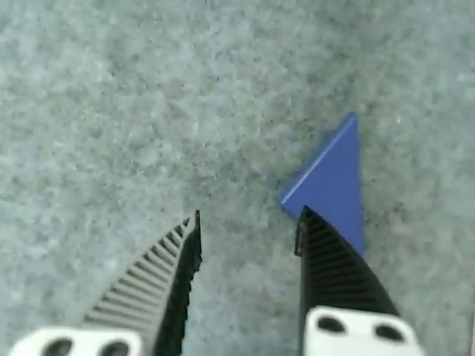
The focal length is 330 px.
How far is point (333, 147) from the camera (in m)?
0.136
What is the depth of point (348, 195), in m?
0.139
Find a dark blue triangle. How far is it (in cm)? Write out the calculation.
Pixel: (334, 178)
Edges: (286, 187), (360, 183)
Size in pixels = sqrt((360 - 286)**2 + (187 - 183)**2) = 74 px
Actual size ~ 3.0 cm
Distance = focal length * actual size / size in pixels = 330 * 3.0 / 74 = 13.4 cm
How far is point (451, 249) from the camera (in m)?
0.158
